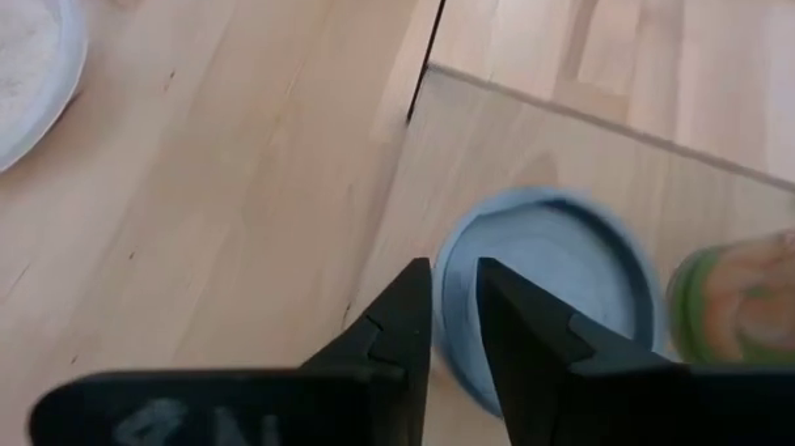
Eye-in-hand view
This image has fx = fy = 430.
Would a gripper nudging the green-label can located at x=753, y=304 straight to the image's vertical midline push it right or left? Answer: Left.
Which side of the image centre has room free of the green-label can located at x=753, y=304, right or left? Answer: Left.
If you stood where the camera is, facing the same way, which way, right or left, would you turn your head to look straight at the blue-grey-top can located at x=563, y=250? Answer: Right.
